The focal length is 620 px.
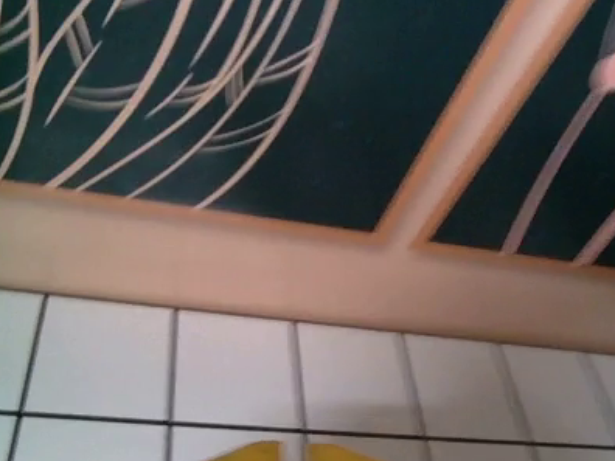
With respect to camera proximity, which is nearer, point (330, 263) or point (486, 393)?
point (330, 263)

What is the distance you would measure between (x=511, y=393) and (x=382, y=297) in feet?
0.49

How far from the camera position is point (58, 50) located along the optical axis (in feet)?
1.05

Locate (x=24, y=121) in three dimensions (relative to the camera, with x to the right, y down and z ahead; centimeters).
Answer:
(-16.4, -6.3, 34.9)

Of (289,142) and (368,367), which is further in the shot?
(368,367)

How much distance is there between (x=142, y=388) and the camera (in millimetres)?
435

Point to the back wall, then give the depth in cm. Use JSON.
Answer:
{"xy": [258, 263], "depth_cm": 46.2}

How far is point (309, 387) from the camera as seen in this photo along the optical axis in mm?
481

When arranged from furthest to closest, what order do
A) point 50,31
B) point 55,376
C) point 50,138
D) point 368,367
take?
point 368,367 → point 55,376 → point 50,138 → point 50,31

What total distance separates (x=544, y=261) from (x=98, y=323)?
0.35m

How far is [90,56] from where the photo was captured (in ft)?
1.06

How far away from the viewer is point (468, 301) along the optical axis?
530mm

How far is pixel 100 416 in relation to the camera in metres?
0.41

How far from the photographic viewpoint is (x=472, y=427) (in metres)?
0.50

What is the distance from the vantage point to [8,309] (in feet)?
1.45

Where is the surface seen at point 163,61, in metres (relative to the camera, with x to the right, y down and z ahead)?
(-0.078, -0.091, 0.332)

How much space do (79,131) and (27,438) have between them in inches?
7.94

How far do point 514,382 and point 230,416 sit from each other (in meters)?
0.26
